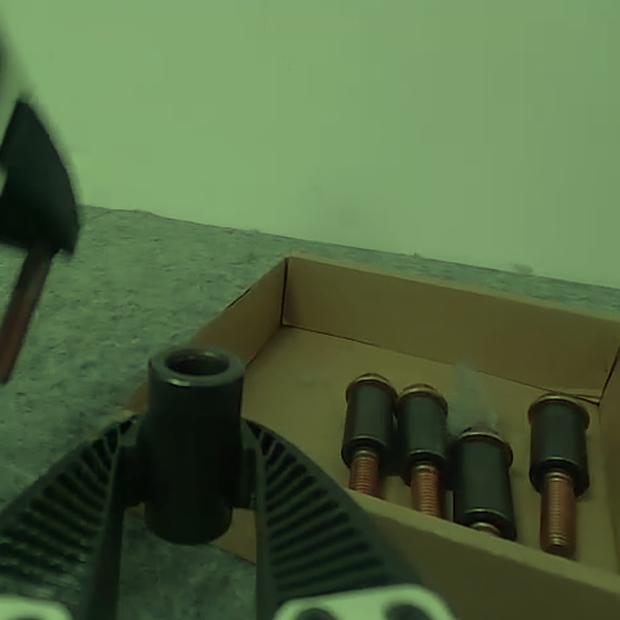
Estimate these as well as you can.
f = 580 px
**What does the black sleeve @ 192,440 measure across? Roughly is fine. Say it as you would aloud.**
Two centimetres

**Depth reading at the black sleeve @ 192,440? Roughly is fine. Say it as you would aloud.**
Eleven centimetres

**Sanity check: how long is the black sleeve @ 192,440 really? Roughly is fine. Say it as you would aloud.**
Four centimetres

